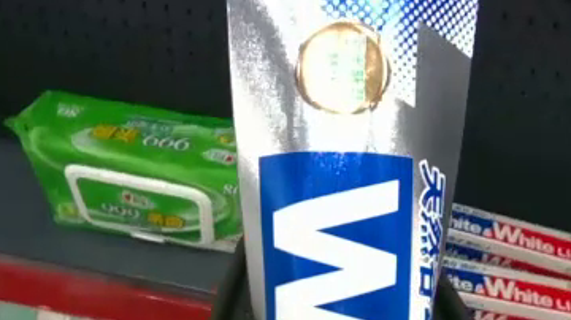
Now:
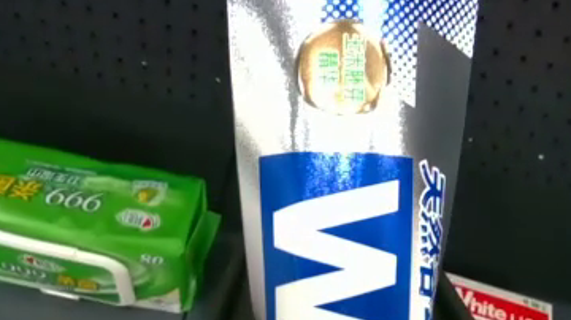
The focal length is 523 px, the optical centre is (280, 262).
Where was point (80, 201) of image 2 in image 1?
[171, 143]
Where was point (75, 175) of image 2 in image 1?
[166, 124]
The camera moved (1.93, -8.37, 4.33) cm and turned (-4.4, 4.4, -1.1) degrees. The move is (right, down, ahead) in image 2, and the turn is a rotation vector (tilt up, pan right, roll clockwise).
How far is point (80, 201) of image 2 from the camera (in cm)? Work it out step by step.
In image 1: (171, 143)
Lens distortion: small
Without the rotation = (171, 143) rotated by (4.4, -4.4, 1.1) degrees = (128, 95)
Disparity in y = 95 - 201 = -106 px
Pixels from centre = 95 - 262 = -167 px
Depth = (focal length * move down - pixels from centre * move ahead) / disparity = (523 * (-8.37) - (-167) * 4.33) / (-106) = (-4377.51 - (-723.11)) / (-106) = -3654.4 / (-106) = 34.5 cm
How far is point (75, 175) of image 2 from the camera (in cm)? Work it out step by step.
In image 1: (166, 124)
Lens distortion: small
Without the rotation = (166, 124) rotated by (4.4, -4.4, 1.1) degrees = (123, 74)
Disparity in y = 74 - 175 = -101 px
Pixels from centre = 74 - 262 = -188 px
Depth = (focal length * move down - pixels from centre * move ahead) / disparity = (523 * (-8.37) - (-188) * 4.33) / (-101) = (-4377.51 - (-814.04)) / (-101) = -3563.47 / (-101) = 35.3 cm
